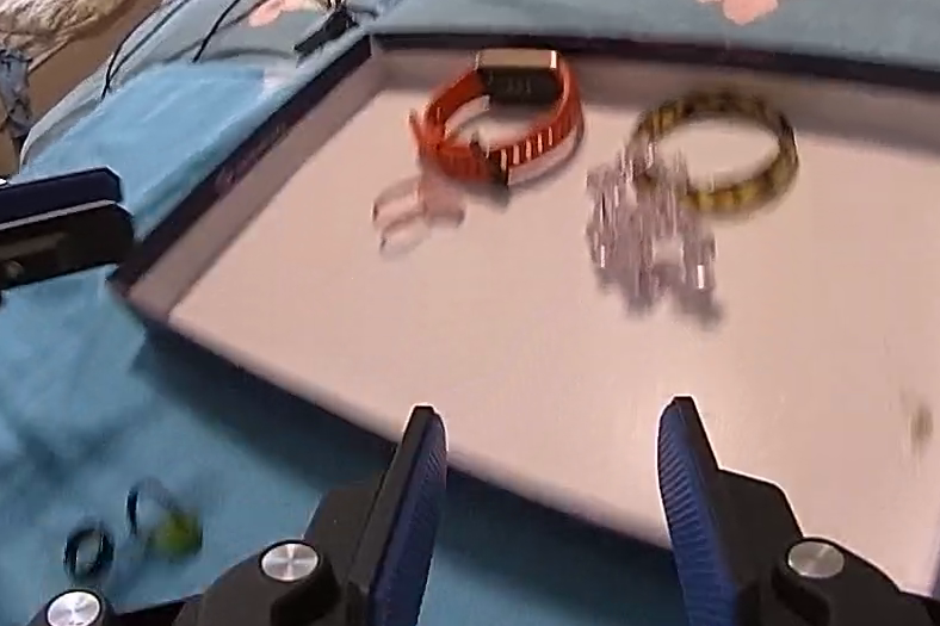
Is the orange watch too wide to fit in a gripper that opens to 4 centimeters? (yes/no) Answer: yes
Assuming the tray at (845, 370) stays put, should the orange watch be carried down or up in the picture to reach it? Answer: down
Horizontal direction for moving the orange watch to the tray at (845, 370)? (left/right) Answer: right
If the gripper picked up the orange watch, would it bring it closer to the camera or farther from the camera to place it at the tray at (845, 370)? Answer: closer
